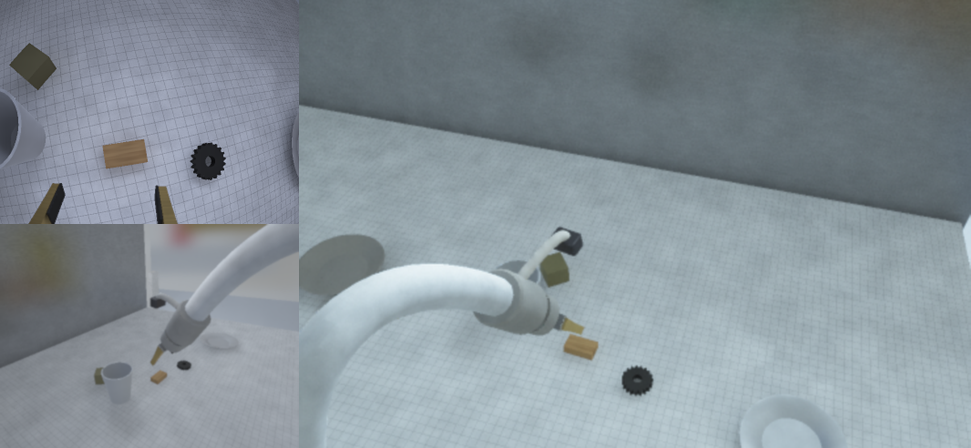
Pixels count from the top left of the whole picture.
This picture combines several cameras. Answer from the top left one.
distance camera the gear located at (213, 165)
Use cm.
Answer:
22.4 centimetres
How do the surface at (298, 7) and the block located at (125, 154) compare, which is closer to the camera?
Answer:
the block located at (125, 154)
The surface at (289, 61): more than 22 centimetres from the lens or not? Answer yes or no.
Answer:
yes
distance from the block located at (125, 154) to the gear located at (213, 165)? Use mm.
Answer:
113 millimetres
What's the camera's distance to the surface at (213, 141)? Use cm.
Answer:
24.3 centimetres
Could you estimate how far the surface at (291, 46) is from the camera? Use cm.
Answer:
33.6 centimetres
